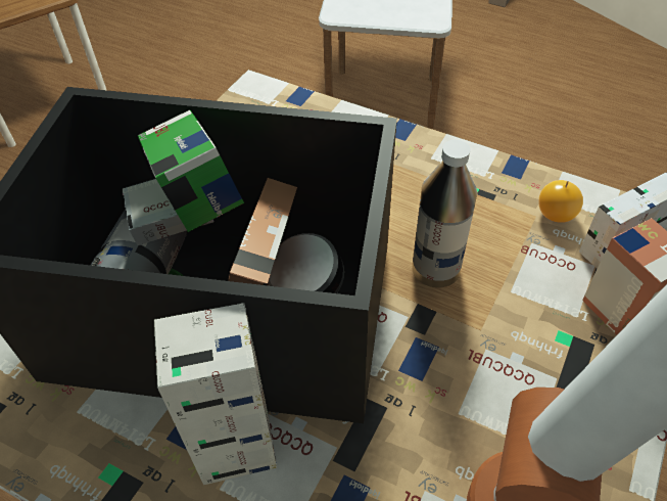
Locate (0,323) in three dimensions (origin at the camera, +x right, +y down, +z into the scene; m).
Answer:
(-0.334, 0.073, 0.660)

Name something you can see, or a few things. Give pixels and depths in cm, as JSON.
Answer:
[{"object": "bottle", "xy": [444, 218], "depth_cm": 73.0}, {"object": "box", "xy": [634, 273], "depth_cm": 70.8}]

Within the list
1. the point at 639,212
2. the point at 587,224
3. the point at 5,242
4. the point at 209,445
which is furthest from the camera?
the point at 587,224

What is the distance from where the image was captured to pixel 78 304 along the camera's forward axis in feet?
1.994

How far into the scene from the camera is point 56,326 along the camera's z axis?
25.47 inches

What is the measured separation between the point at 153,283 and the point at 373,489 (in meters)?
0.311

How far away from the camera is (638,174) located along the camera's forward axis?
7.513ft

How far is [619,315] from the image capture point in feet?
2.487

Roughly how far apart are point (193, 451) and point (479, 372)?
0.338 m

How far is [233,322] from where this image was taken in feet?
1.798

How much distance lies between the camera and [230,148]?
2.510ft

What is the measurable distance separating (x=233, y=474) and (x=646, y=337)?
1.487 feet

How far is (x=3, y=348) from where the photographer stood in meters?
0.784

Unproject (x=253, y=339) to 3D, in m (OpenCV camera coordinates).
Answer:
(-0.075, 0.084, 0.609)

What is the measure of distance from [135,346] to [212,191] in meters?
0.173

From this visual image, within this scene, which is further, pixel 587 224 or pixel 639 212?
pixel 587 224

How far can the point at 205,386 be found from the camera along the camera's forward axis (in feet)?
1.724
